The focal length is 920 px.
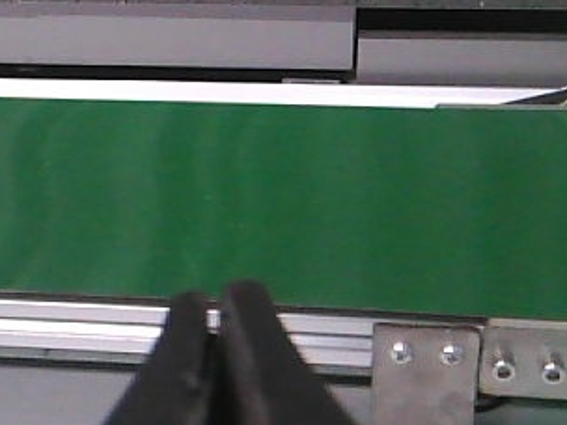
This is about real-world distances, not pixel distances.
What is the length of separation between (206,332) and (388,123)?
0.33 m

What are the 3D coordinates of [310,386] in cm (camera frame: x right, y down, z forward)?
(0.2, 1.6, 9.0)

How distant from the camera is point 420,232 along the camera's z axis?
346 millimetres

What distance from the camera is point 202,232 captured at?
34.5 cm

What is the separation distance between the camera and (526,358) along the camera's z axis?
0.30 metres

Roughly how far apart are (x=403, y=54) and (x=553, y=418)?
0.31 m

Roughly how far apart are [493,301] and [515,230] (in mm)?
45

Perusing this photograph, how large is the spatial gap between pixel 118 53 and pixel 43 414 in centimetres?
31.6

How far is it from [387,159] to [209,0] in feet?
0.79

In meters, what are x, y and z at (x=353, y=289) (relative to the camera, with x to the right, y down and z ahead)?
(0.023, 0.026, 0.317)

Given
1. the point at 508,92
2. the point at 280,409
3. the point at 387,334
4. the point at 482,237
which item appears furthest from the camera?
the point at 508,92

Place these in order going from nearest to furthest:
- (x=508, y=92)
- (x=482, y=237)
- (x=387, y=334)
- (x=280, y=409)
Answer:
(x=280, y=409)
(x=387, y=334)
(x=482, y=237)
(x=508, y=92)

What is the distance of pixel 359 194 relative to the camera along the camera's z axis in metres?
0.37

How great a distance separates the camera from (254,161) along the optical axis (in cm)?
38.9

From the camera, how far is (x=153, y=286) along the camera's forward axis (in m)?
0.32

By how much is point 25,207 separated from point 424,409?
0.17 meters

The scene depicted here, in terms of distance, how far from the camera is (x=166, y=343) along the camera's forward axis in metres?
0.10

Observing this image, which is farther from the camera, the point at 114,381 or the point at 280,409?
the point at 114,381

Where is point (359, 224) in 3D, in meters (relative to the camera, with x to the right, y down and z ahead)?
(0.028, 0.004, 0.350)

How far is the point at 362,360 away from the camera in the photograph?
31.6 cm

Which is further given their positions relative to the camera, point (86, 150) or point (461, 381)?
point (86, 150)

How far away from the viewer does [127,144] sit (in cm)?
40.0
